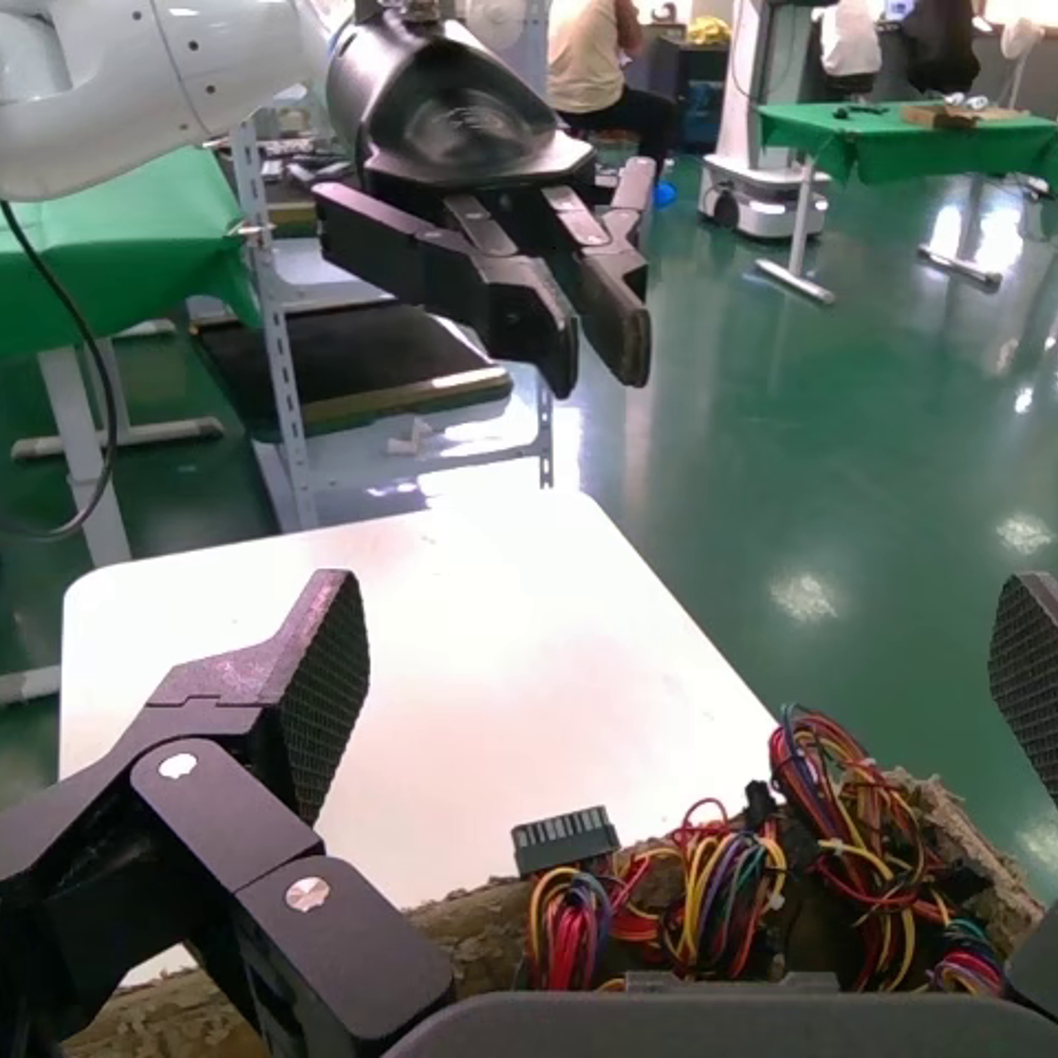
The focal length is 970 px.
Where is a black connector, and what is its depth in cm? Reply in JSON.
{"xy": [565, 838], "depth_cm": 38.3}
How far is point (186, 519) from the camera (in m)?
2.244
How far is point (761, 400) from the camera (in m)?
3.027
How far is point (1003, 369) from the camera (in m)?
3.261
